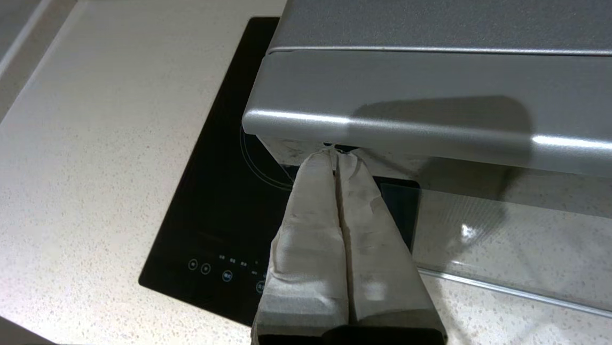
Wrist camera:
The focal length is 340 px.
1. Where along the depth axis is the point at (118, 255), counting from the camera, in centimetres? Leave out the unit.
45.2
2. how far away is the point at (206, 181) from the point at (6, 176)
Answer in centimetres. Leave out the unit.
41.6
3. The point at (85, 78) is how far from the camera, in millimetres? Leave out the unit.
634
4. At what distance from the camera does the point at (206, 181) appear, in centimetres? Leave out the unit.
45.5
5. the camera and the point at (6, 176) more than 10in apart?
yes
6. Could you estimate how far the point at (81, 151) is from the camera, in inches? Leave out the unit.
21.9
